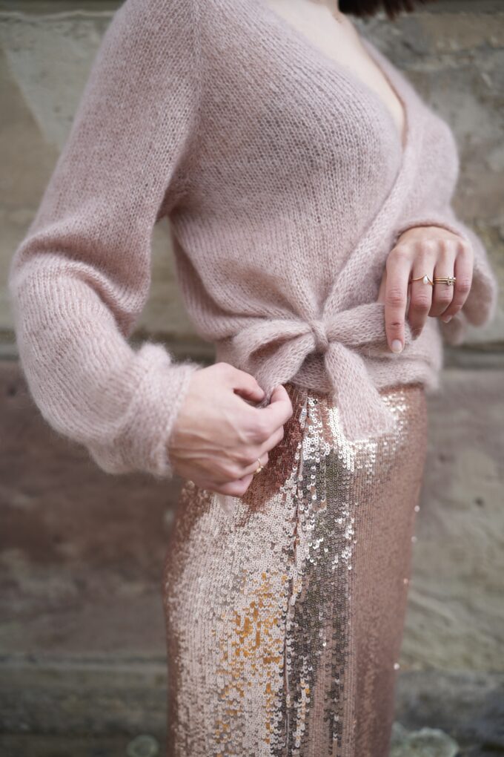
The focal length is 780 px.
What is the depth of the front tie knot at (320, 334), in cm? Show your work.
Endpoints: (316, 320), (324, 353)
Physical span ≈ 3.2 cm
Apparent span = sqrt((324 - 316)^2 + (353 - 320)^2) = 34 px
Distance from the camera = focal length * physical span / apparent span = 780 * 3.2 / 34 = 73.4 cm
